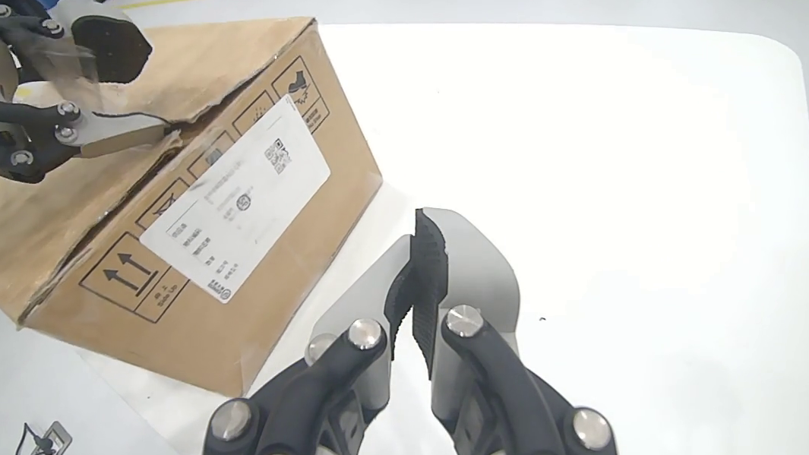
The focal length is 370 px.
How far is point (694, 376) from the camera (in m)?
0.216
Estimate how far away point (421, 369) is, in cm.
26.3
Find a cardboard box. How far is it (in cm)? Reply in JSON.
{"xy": [56, 250], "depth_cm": 16.7}
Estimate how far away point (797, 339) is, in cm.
21.0
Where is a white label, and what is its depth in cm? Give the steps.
Position in the image: (222, 227)
Opposite edges: (180, 272), (312, 137)
Span in the image = √((312 - 180)² + (272 - 137)²) = 189 px
True span ≈ 12.7 cm
Distance from the camera = focal length · true span / span in the image = 370 · 12.7 / 189 = 24.9 cm
